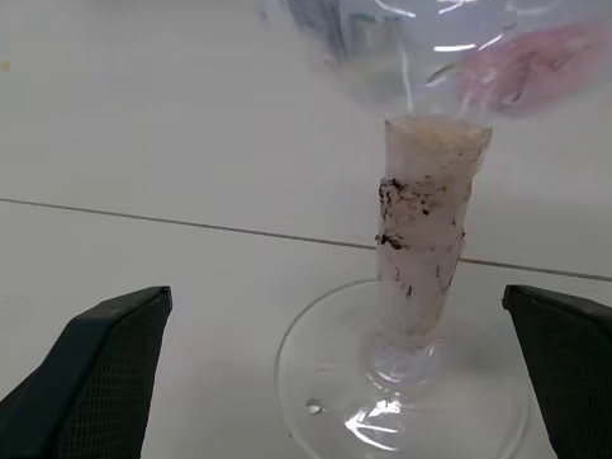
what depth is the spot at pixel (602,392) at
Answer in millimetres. 72 millimetres
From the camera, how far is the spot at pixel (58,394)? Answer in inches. 2 inches
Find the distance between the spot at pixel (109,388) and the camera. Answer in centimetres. 7 centimetres
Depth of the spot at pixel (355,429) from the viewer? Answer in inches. 6 inches
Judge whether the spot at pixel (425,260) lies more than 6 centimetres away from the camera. Yes
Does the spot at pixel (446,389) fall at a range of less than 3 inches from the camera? No
